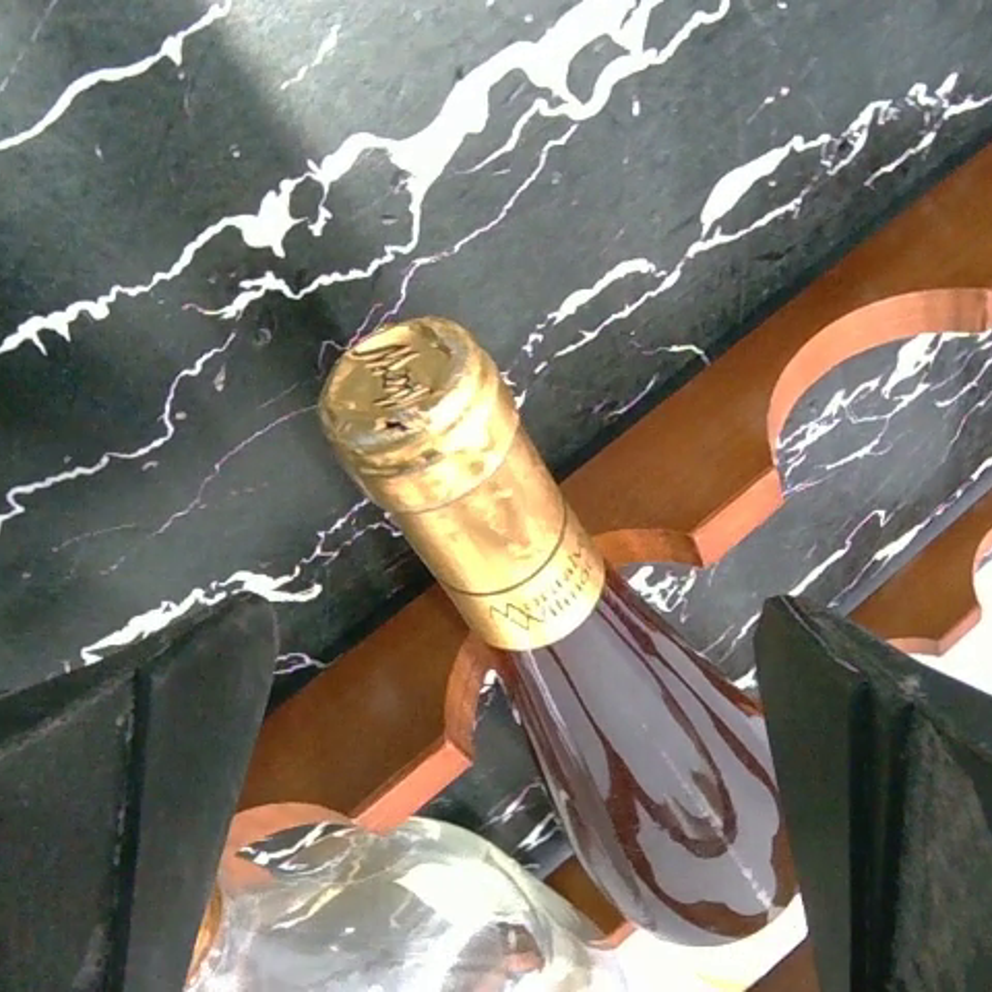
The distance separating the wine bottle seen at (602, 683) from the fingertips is 4.5 centimeters.
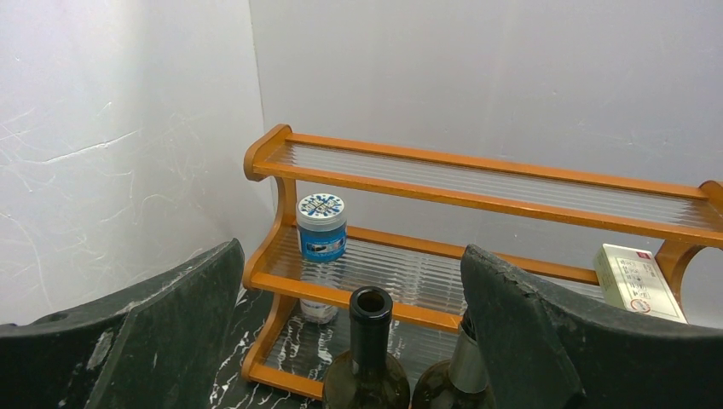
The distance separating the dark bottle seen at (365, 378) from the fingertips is 16.8 centimeters.
